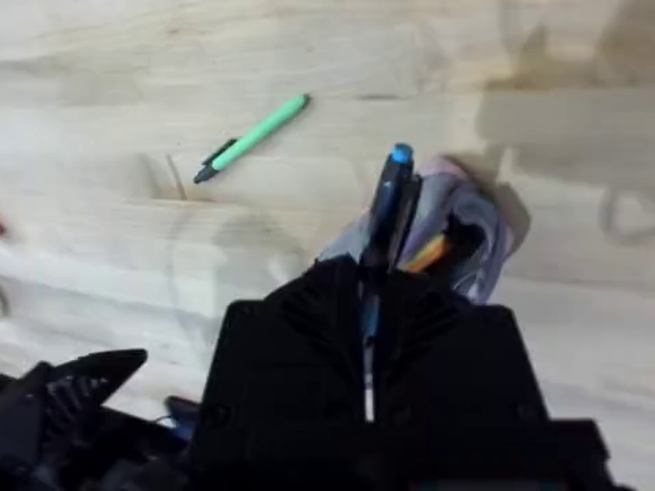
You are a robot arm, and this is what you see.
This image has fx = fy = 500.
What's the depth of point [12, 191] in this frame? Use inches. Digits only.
24.2

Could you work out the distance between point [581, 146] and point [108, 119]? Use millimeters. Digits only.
405

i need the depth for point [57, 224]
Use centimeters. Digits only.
60.6

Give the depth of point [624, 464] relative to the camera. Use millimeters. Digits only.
388

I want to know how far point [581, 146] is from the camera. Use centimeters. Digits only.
28.9

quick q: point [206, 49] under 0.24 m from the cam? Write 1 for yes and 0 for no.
0

